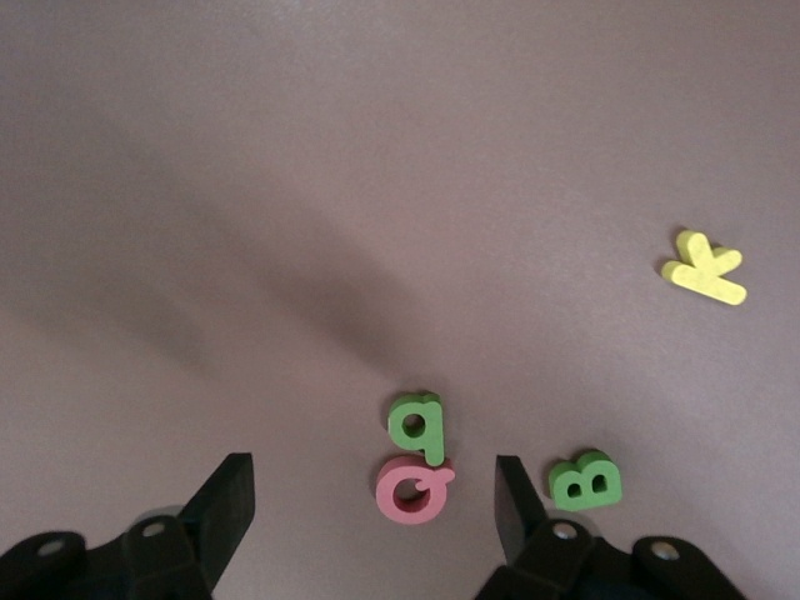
What lateral and vertical jog brings the TCP onto the line toward the pink letter at (418, 511) (metres)?
Right 0.017 meters, then down 0.039 meters.
From the wrist camera view, is the small green foam letter at (584, 484) on the gripper's left side? (Y/N)
N.
Along the tool's pointing axis, how far past the tip is the pink letter at (418, 511) (metres)?
0.057 meters.
